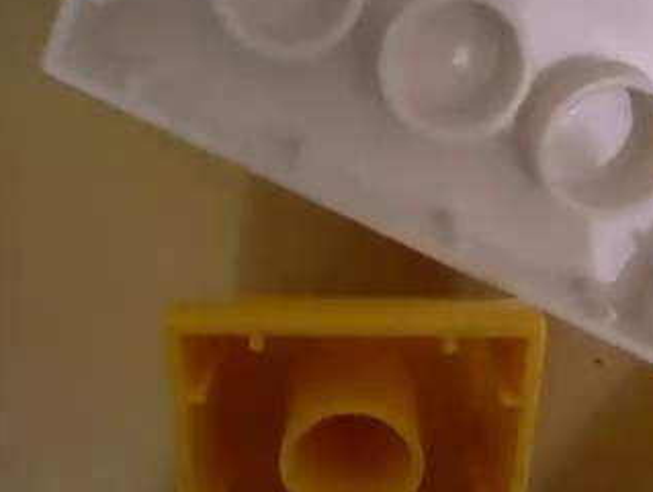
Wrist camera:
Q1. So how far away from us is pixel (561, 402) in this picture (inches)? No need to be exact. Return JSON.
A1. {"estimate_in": 4}

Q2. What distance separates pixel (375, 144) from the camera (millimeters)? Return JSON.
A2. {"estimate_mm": 76}

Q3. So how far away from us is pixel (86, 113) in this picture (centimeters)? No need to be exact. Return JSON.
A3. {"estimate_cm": 8}

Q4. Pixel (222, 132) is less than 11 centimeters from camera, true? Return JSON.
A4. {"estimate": true}

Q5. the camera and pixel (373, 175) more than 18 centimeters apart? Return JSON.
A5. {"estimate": false}

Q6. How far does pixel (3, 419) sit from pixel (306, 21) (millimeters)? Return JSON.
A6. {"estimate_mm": 62}

